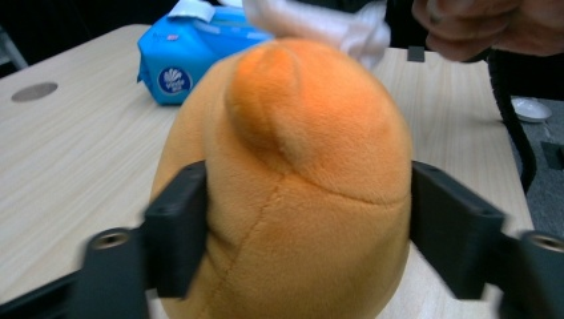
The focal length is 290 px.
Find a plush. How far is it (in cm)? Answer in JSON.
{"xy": [290, 122], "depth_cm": 6.7}
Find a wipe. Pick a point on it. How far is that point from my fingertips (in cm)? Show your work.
Where the fingertips would meet: at (306, 178), depth ≈ 11.4 cm
Wipe: at (355, 32), depth ≈ 11.7 cm
Ahead = object depth - fingertip depth = 11.7 - 11.4 = 0.3 cm
Right of the fingertips ≈ 2.0 cm
Down from the fingertips ≈ -5.9 cm
Total distance = √(ahead² + right² + down²) = √(0.3² + 2.0² + (-5.9)²) = 6.2 cm
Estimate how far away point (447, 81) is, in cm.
32.5
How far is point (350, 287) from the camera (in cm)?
7.2
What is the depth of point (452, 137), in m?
0.25
